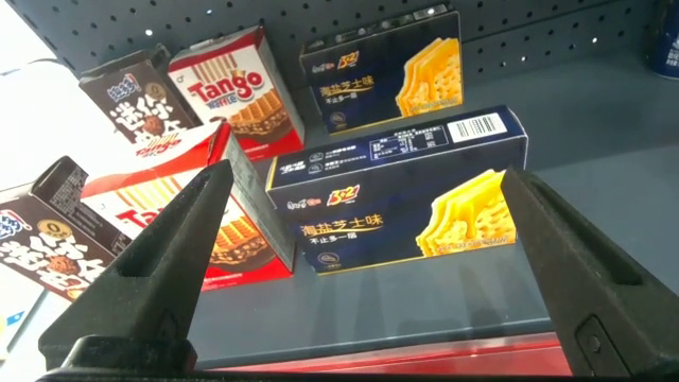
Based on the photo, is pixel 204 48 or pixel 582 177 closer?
pixel 582 177

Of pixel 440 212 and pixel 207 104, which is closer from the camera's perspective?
pixel 440 212

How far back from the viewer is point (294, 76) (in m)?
0.406

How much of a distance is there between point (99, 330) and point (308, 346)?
0.685ft

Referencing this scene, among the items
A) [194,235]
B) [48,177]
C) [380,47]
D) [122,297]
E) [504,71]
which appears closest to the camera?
[122,297]

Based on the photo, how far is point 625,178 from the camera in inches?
10.93

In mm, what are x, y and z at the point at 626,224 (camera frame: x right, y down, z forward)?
(208, 21, 253)

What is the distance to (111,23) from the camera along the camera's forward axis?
35.5 cm

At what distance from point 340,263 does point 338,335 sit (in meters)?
0.054

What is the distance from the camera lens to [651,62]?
13.65 inches

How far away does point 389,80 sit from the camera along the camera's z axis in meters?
0.372

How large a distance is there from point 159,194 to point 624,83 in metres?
0.435

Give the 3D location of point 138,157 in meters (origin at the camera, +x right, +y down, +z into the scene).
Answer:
(-0.135, -0.025, 0.229)

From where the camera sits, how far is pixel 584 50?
0.386m

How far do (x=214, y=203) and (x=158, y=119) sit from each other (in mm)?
331

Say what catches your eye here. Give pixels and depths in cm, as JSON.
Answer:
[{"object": "dark blue cracker box", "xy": [403, 212], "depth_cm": 23.5}]

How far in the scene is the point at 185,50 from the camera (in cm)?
36.2

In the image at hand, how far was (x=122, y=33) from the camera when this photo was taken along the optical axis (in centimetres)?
36.1
